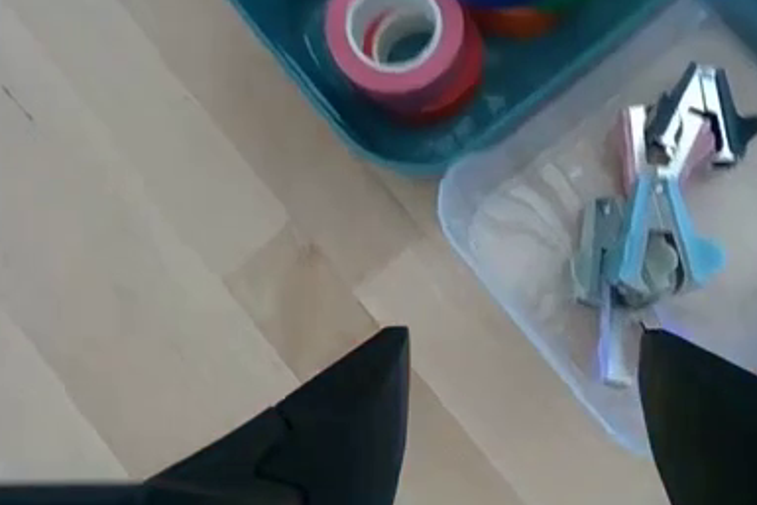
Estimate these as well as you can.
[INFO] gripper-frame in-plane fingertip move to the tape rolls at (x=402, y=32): left by 4.5 cm and up by 4.4 cm
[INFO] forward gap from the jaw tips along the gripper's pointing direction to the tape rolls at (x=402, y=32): 24.2 cm
